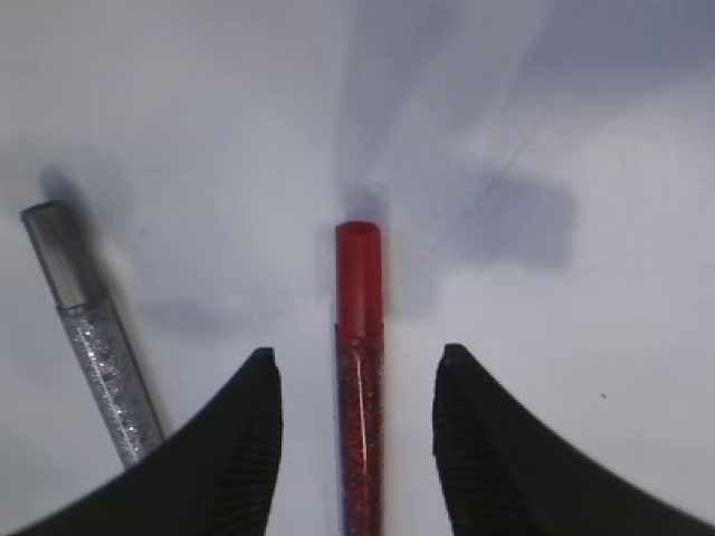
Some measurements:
Guess how far the spot at pixel (331, 285) is from the lens. Give it in cm.
=> The camera is 15.8cm from the spot at pixel (331, 285).
How far off is the spot at pixel (289, 163) from the spot at pixel (288, 231)? Give it in cm.
=> Around 2.0cm.
Quick one: depth of the spot at pixel (366, 73)? Give it in cm.
=> About 13.3cm.
